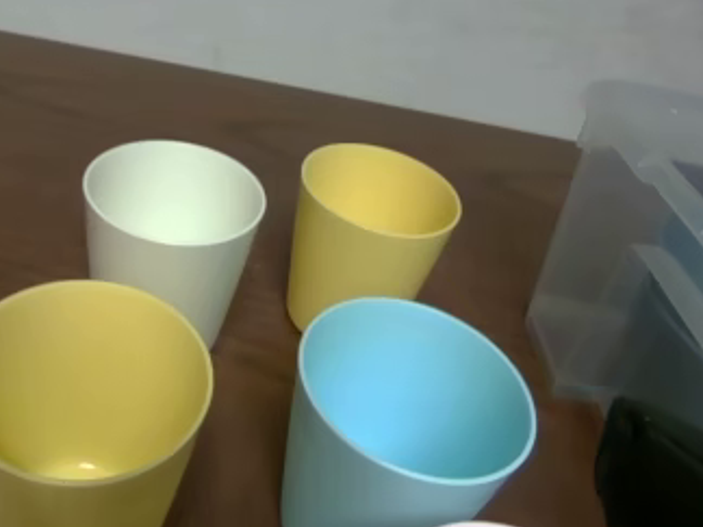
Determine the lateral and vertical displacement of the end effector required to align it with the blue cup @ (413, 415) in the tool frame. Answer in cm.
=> 6.4 cm right / 12.6 cm down
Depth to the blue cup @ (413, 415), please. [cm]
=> 27.1 cm
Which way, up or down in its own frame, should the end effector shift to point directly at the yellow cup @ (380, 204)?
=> down
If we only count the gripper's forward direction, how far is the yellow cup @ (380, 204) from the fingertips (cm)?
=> 24.7 cm
